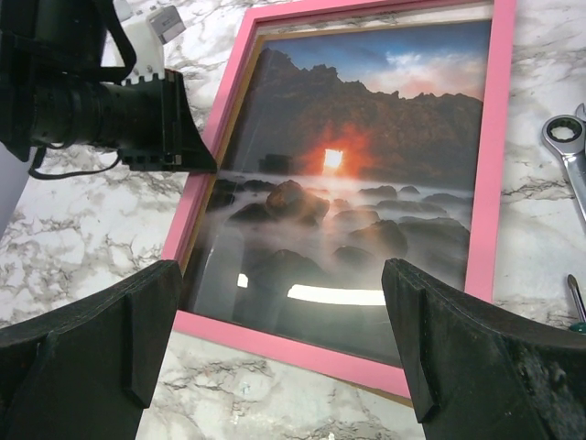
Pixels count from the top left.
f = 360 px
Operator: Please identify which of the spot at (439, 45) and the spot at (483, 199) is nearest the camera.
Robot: the spot at (483, 199)
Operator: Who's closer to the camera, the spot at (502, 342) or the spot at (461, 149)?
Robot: the spot at (502, 342)
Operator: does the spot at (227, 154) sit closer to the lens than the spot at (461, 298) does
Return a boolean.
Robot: false
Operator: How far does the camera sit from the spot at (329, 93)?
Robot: 43.8 cm
